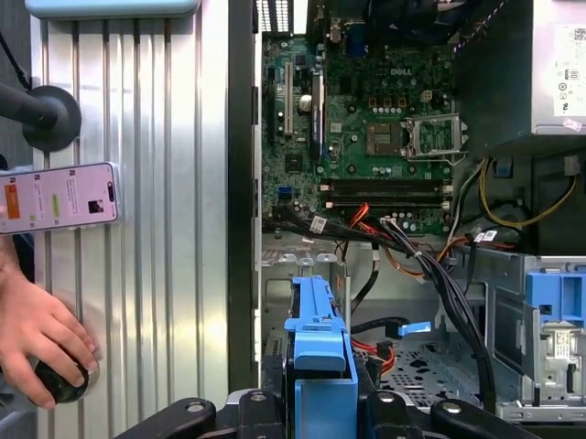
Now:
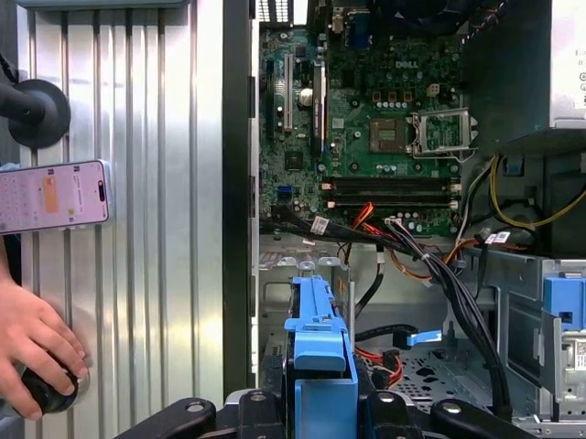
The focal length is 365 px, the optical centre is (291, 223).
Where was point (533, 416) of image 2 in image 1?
[516, 401]
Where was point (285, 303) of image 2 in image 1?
[285, 298]
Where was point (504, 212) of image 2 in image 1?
[493, 212]
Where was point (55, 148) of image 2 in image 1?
[66, 151]
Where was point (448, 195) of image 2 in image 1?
[440, 196]
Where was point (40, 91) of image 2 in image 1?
[53, 96]
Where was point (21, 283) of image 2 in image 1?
[34, 281]
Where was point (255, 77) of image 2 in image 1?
[258, 87]
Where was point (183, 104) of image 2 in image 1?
[188, 109]
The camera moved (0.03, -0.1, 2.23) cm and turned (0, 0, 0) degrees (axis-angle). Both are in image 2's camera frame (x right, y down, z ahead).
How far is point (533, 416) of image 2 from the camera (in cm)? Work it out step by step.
In image 1: (516, 401)
Lens distortion: small
With the camera's turn undone = (516, 401) rotated by (0, 0, 0) degrees = (516, 401)
Parallax in x = 516 - 533 = -17 px
Pixels from centre = 516 - 291 = 225 px
Depth = (focal length * move right - pixels from centre * move ahead) / parallax = (365 * 0.03 - 225 * 2.23) / (-17) = (10.95 - 501.75) / (-17) = -490.8 / (-17) = 28.9 cm
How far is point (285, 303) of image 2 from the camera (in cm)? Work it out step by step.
In image 1: (285, 298)
Lens distortion: small
With the camera's turn undone = (285, 298) rotated by (0, 0, 0) degrees = (285, 298)
Parallax in y = 298 - 303 = -5 px, too small to triangulate
Depth ≈ 44.6 cm
